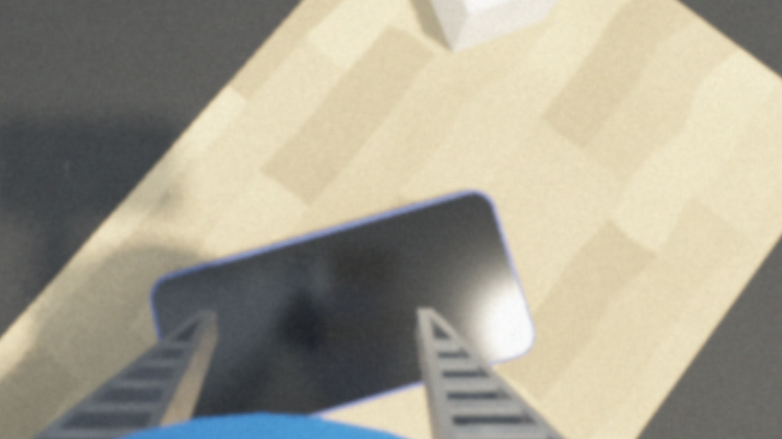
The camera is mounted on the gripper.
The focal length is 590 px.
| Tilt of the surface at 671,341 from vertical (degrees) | 90 deg |
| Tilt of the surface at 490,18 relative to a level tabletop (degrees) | 90 deg |
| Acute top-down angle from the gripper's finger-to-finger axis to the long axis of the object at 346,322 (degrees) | 16 deg |
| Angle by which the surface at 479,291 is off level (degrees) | 0 deg |
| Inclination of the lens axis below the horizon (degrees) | 85 deg |
